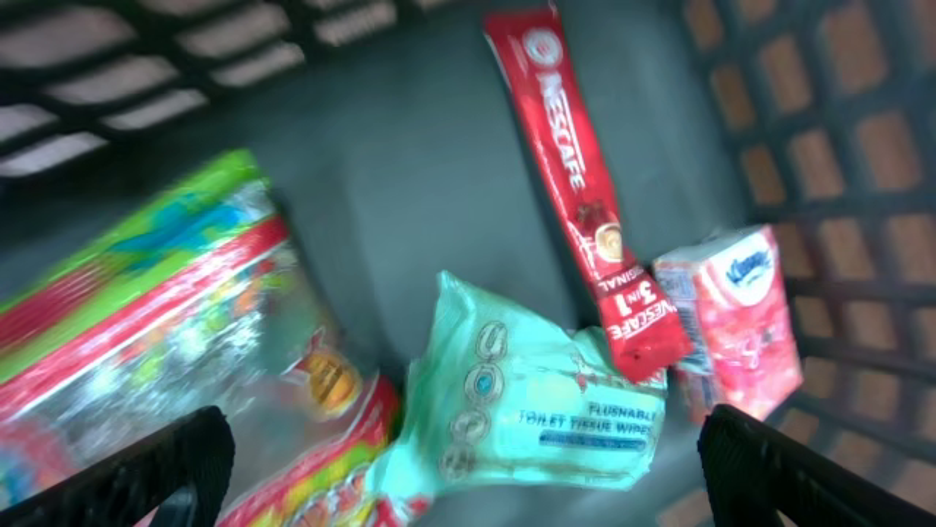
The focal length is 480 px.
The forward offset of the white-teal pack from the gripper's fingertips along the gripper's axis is 5.8 centimeters.
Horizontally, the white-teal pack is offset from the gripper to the right.
